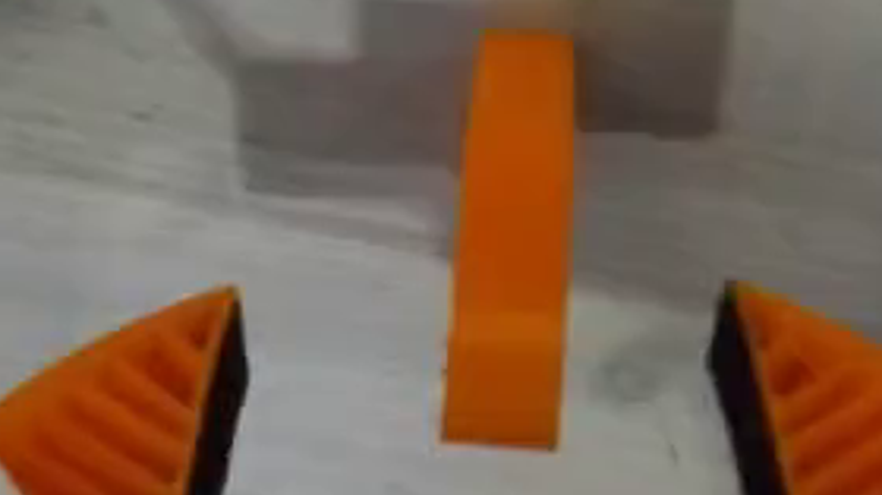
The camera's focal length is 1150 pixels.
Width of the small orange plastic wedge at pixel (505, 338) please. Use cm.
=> ~1.9 cm
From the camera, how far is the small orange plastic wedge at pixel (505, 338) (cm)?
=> ~18.9 cm
